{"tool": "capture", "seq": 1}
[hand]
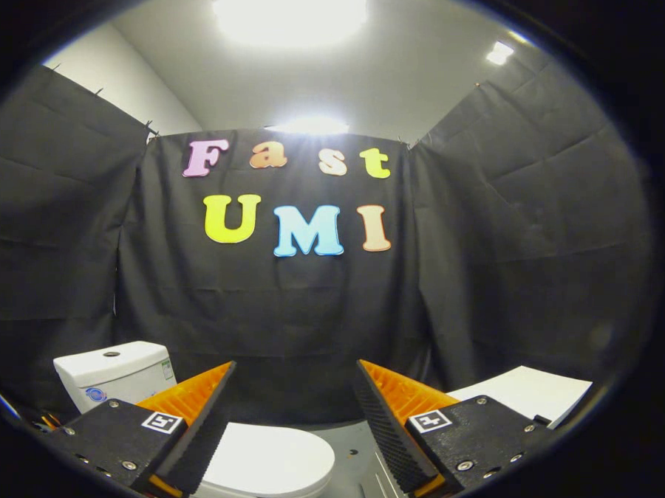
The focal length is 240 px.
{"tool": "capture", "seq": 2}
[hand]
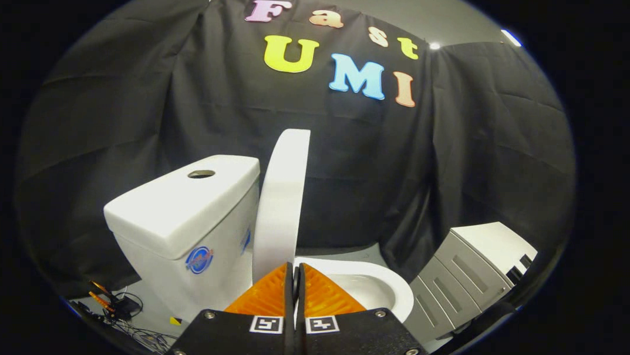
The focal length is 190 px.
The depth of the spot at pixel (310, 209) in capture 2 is 1.073 meters.
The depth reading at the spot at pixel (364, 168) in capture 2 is 1.097 meters.
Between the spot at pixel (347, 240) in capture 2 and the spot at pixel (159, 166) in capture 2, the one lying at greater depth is the spot at pixel (347, 240) in capture 2.
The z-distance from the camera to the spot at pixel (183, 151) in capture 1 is 1.211 meters.
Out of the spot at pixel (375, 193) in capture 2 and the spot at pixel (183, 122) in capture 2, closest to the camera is the spot at pixel (183, 122) in capture 2.
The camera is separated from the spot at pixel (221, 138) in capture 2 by 0.868 meters.
